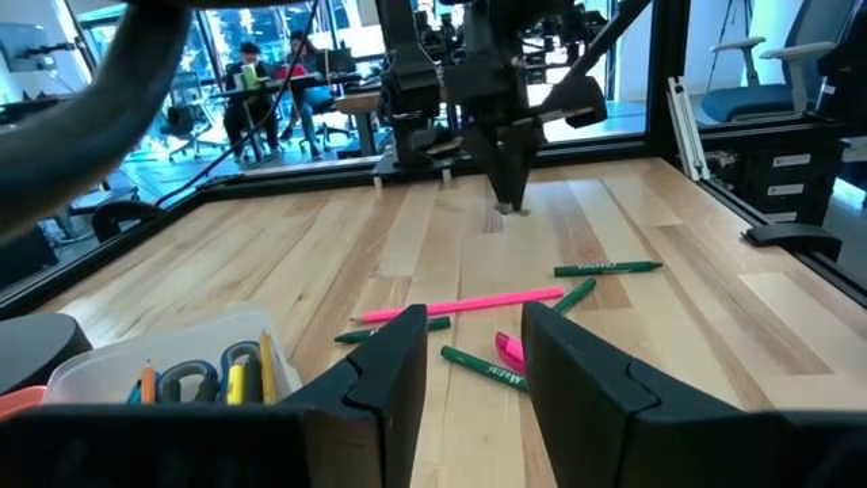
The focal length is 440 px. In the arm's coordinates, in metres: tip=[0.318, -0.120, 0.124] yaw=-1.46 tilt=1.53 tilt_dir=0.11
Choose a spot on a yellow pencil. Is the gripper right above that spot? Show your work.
Yellow pencil: pixel (268, 391)
Spot straight below the gripper: below the picture
Gap right in the picture ≈ -0.125 m
Gap up in the picture ≈ 0.124 m
Picture right, in the arm's axes = (cos(yaw), sin(yaw)) = (cos(-1.46), sin(-1.46)) = (0.111, -0.994)
Picture up, in the arm's axes = (-sin(yaw), cos(yaw)) = (0.994, 0.111)
Move = gap right * picture right + gap up * picture up = -0.125 * (0.111, -0.994) + 0.124 * (0.994, 0.111) = (0.109, 0.138) m
Target = tip + move = (0.318, -0.120) + (0.109, 0.138) = (0.427, 0.018) m
Distance to move = sqrt(0.109^2 + 0.138^2) = 0.176 m
Lined up (within 0.02 m)? 0.176 >= 0.02, so no
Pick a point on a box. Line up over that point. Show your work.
Box: pixel (95, 378)
Spot straight below the gripper: below the picture
Gap right in the picture ≈ -0.249 m
Gap up in the picture ≈ 0.140 m
Picture right, in the arm's axes = (cos(yaw), sin(yaw)) = (cos(-1.46), sin(-1.46)) = (0.111, -0.994)
Picture up, in the arm's axes = (-sin(yaw), cos(yaw)) = (0.994, 0.111)
Move = gap right * picture right + gap up * picture up = -0.249 * (0.111, -0.994) + 0.140 * (0.994, 0.111) = (0.112, 0.263) m
Target = tip + move = (0.318, -0.120) + (0.112, 0.263) = (0.430, 0.143) m
Distance to move = sqrt(0.112^2 + 0.263^2) = 0.286 m
Lined up before moving (within 0.02 m)? 0.286 >= 0.02, so no
